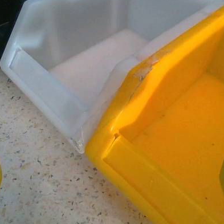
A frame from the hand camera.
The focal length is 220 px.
> Figure out the distance from the fingertips to the yellow bin seen at 163,64.
8.0 cm
